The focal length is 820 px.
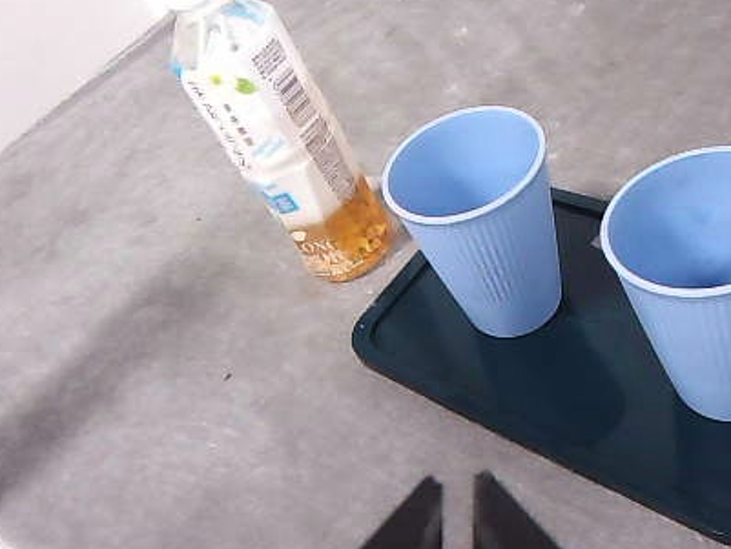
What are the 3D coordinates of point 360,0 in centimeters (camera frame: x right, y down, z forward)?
(-0.4, -25.7, 79.0)

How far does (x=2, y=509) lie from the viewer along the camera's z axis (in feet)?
1.722

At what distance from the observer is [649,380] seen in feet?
1.300

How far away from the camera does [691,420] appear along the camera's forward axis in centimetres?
37.3

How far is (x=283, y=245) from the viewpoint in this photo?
1.943 feet

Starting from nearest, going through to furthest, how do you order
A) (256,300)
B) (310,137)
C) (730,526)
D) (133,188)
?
(730,526), (310,137), (256,300), (133,188)

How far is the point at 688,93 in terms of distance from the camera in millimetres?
530

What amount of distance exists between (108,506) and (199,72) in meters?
0.252

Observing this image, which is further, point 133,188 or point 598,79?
point 133,188

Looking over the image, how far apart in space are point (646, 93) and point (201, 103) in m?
0.293

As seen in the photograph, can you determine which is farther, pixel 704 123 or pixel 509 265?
pixel 704 123

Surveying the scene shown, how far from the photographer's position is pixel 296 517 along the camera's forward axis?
43.4 cm

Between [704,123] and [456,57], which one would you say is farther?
[456,57]

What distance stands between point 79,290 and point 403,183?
335 millimetres

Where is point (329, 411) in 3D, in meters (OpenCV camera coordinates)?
(-0.021, 0.079, 0.473)

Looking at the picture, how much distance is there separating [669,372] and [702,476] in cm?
4.8

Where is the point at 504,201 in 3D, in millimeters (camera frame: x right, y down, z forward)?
(63, -33, 372)

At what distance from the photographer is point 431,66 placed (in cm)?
67.0

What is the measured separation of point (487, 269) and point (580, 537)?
0.134 m

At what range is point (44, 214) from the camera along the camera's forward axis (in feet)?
2.460

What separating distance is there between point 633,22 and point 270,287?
330 mm

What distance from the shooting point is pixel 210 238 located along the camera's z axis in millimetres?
631

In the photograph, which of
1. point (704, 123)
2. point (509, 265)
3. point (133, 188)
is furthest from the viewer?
point (133, 188)
